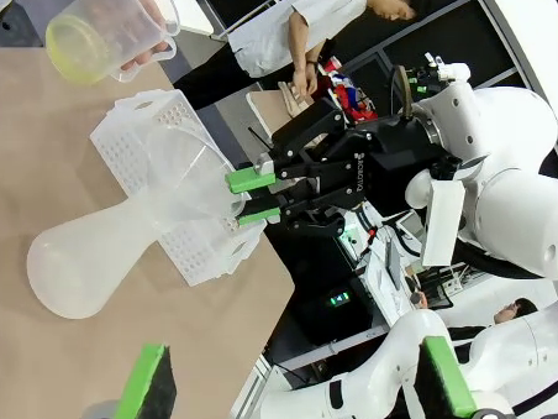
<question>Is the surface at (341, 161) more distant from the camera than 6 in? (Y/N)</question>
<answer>Y</answer>
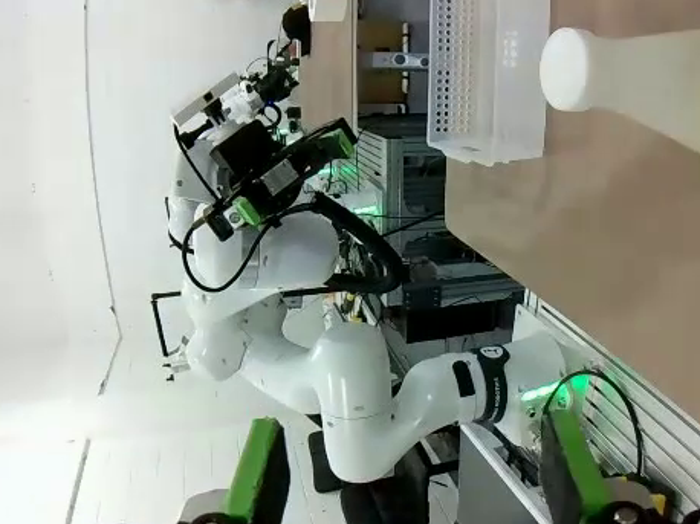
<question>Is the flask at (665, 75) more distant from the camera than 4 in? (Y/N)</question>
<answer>Y</answer>
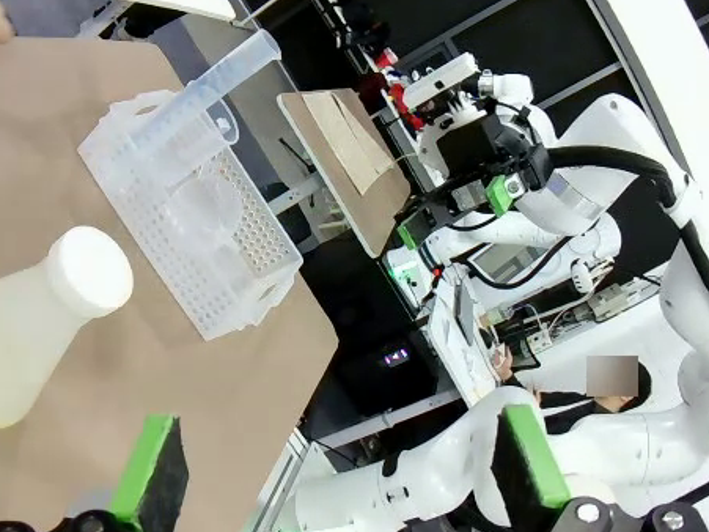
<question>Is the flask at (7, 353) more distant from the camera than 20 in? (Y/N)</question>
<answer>N</answer>
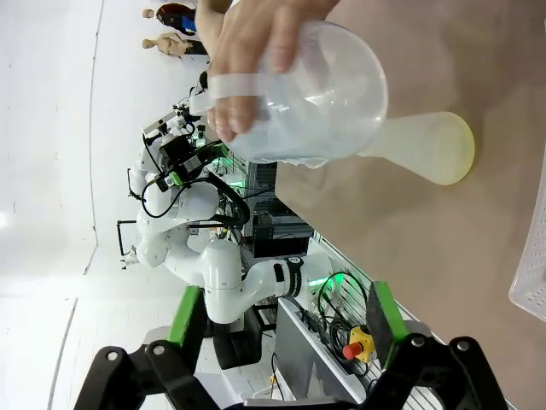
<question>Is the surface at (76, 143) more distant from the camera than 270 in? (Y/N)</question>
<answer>N</answer>
